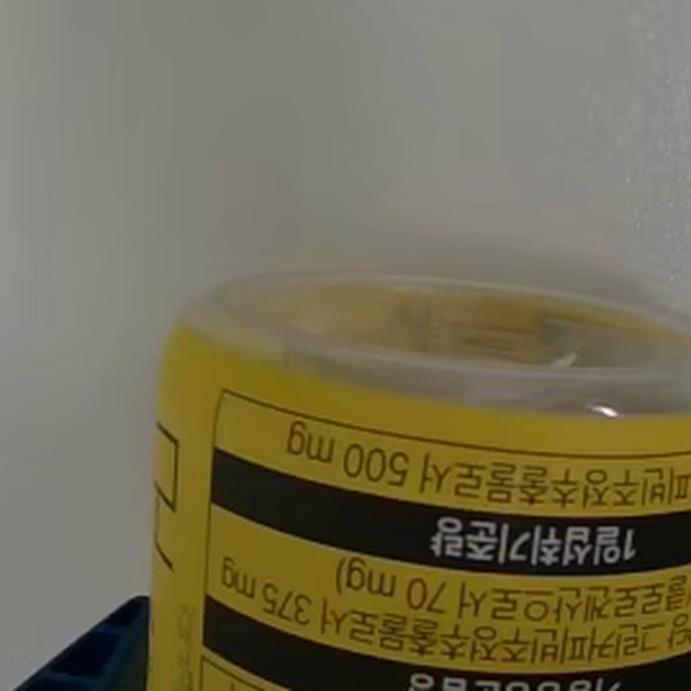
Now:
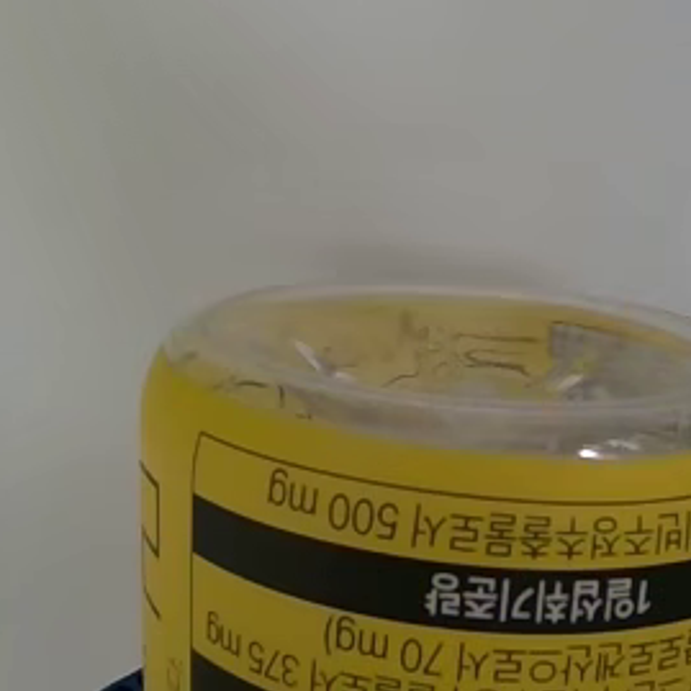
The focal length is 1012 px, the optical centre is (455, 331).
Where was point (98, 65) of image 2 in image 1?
out of view
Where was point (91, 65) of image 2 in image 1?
out of view
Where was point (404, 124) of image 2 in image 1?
out of view
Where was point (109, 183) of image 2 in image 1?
out of view
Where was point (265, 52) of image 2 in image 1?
out of view
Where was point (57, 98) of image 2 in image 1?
out of view
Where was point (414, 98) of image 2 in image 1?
out of view
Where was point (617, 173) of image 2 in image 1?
out of view
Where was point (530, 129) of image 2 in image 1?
out of view
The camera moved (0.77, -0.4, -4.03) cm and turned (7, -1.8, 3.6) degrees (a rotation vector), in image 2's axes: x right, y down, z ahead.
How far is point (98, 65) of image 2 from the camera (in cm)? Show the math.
In image 1: out of view, so can't triangulate
Estimated depth ≈ 18.2 cm
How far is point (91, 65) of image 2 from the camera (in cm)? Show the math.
In image 1: out of view, so can't triangulate
Estimated depth ≈ 18.2 cm
